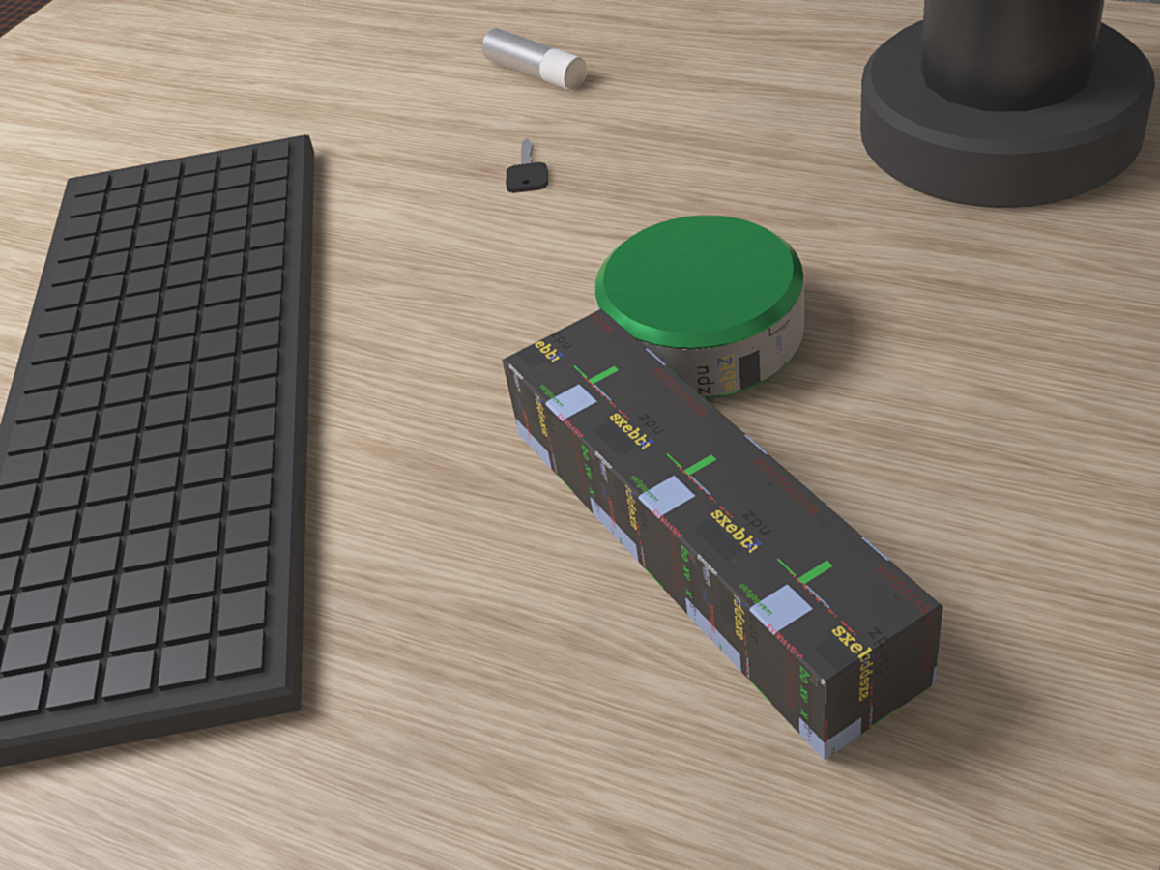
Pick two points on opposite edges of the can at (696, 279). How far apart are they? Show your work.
True size ≈ 8.5 cm
Edges: (639, 231), (791, 358)
Size in the image = √((791 − 639)² + (358 − 231)²) = 198 px
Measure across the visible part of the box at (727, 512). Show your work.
True size ≈ 6.0 cm
Edges: (655, 580), (779, 464)
Size in the image = √((779 − 655)² + (580 − 464)²) = 170 px
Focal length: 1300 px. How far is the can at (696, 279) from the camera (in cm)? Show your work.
Distance from the camera = focal length × true size / size in the image = 1300 × 8.5 / 198 = 55.8 cm
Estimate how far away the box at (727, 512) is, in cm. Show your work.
Distance from the camera = focal length × true size / size in the image = 1300 × 6.0 / 170 = 45.9 cm
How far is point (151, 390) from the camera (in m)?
0.546
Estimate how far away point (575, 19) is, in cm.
76.8
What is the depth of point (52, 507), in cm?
50.2
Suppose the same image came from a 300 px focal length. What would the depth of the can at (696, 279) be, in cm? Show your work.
Distance from the camera = focal length × true size / size in the image = 300 × 8.5 / 198 = 12.9 cm
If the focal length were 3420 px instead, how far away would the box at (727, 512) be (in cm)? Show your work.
Distance from the camera = focal length × true size / size in the image = 3420 × 6.0 / 170 = 120.7 cm
